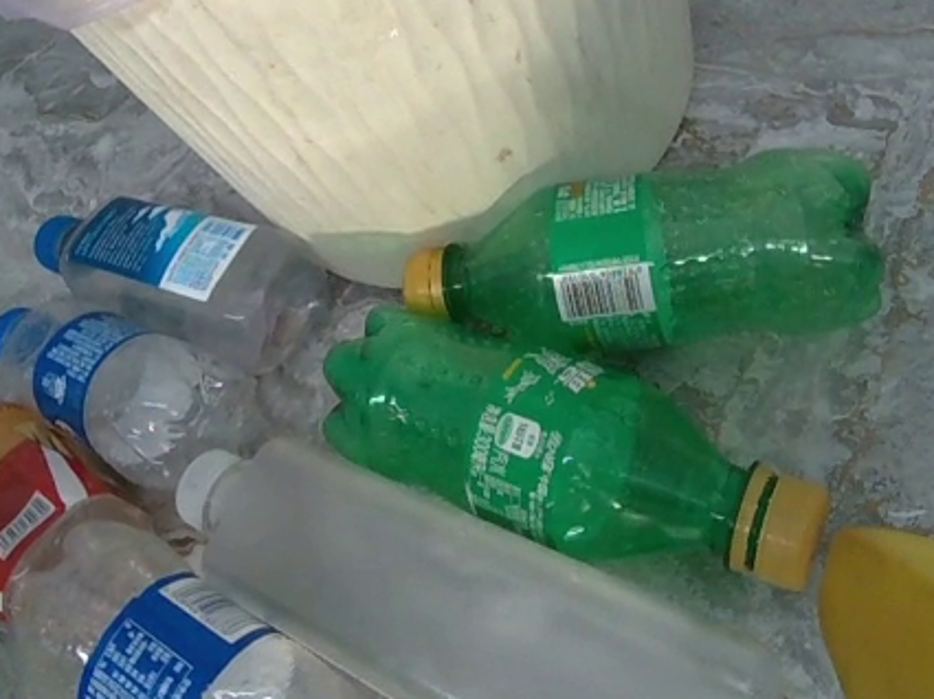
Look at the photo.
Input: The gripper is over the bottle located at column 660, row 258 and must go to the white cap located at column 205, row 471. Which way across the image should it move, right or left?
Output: Left.
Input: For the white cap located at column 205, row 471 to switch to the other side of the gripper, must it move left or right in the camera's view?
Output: Right.
